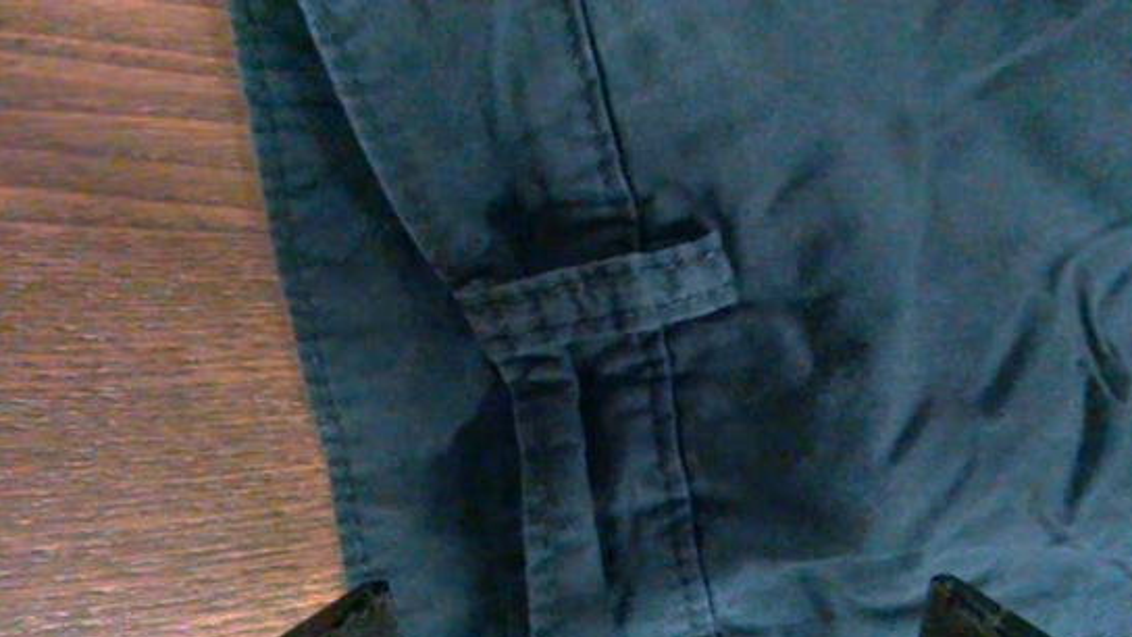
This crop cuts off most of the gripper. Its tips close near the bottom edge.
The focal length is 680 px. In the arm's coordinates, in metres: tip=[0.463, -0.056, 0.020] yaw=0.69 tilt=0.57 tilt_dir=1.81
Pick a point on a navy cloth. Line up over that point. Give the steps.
Navy cloth: pixel (810, 292)
Going straight down, the gripper lands at: (619, 570)
Gap right in the picture: about 0.036 m
Gap up in the picture: about 0.052 m
Picture right, in the arm's axes = (cos(yaw), sin(yaw)) = (cos(0.69), sin(0.69)) = (0.771, 0.637)
Picture up, in the arm's axes = (-sin(yaw), cos(yaw)) = (-0.637, 0.771)
Move = gap right * picture right + gap up * picture up = 0.036 * (0.771, 0.637) + 0.052 * (-0.637, 0.771) = (-0.005, 0.063) m
New position = tip + move = (0.463, -0.056) + (-0.005, 0.063) = (0.458, 0.007) m
Distance to move = sqrt((-0.005)^2 + 0.063^2) = 0.063 m
Lined up to begin with (within 0.02 m)? 0.063 >= 0.02, so no
